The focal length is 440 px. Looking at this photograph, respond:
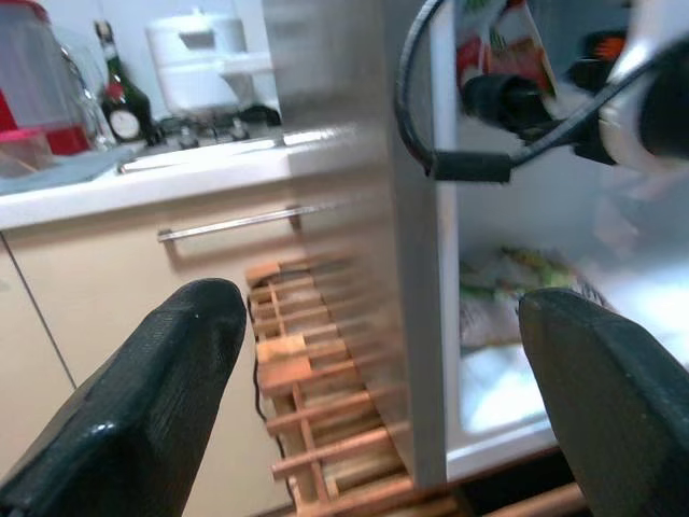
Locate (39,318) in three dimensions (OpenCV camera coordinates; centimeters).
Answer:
(-42.9, 8.2, 60.8)

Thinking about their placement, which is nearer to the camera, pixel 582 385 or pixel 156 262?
pixel 582 385

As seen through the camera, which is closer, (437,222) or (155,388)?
(155,388)

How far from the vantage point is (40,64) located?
0.817 m

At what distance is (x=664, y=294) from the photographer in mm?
405

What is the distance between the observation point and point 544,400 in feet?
0.303

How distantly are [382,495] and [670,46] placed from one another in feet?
0.961

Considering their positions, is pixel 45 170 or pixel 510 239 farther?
pixel 45 170

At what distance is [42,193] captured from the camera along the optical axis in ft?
1.803

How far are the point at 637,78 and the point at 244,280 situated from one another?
57.2cm

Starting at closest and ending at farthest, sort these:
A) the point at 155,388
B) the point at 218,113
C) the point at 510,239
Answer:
1. the point at 155,388
2. the point at 510,239
3. the point at 218,113

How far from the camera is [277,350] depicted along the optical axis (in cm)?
45.2

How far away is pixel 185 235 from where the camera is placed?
0.606 m

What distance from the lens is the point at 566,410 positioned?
0.268 feet

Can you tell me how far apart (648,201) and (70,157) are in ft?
2.957

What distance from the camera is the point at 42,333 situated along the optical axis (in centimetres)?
61.7

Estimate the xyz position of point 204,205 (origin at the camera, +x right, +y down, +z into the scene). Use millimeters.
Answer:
(-199, -75, 609)

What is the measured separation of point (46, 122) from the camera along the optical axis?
830 mm

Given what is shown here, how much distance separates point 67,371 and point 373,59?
671 mm

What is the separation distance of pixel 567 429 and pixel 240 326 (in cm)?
6.9

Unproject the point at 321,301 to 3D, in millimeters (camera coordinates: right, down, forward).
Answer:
(-33, 53, 557)

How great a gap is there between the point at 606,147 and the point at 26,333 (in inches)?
28.29

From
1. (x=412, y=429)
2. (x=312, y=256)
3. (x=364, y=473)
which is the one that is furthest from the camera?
(x=312, y=256)
